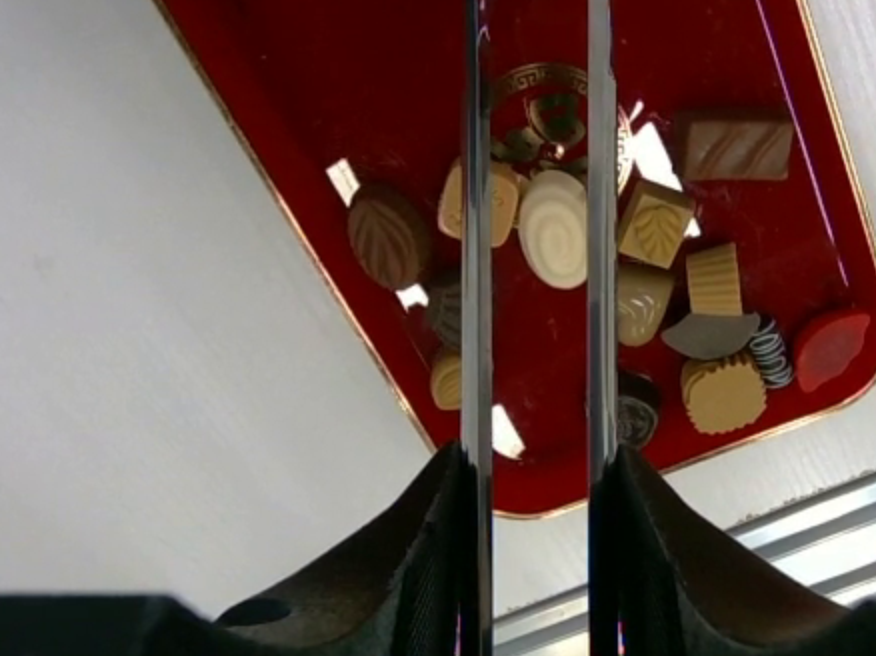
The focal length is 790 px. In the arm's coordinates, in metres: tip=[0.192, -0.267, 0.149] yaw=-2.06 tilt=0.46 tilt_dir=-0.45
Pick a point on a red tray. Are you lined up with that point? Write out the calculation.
Red tray: at (315, 27)
Going straight down, the gripper lands at: (547, 275)
Gap right in the image ≈ -0.072 m
Gap up in the image ≈ 0.076 m
Image right, in the arm's axes = (cos(yaw), sin(yaw)) = (cos(-2.06), sin(-2.06)) = (-0.470, -0.883)
Image up, in the arm's axes = (-sin(yaw), cos(yaw)) = (0.883, -0.470)
Move = gap right × image right + gap up × image up = -0.072 × (-0.470, -0.883) + 0.076 × (0.883, -0.470) = (0.101, 0.028) m
New position = tip + move = (0.192, -0.267) + (0.101, 0.028) = (0.293, -0.239) m
Distance to move = √(0.101² + 0.028²) = 0.105 m
Lined up (within 0.02 m)? 0.105 ≥ 0.02, so no
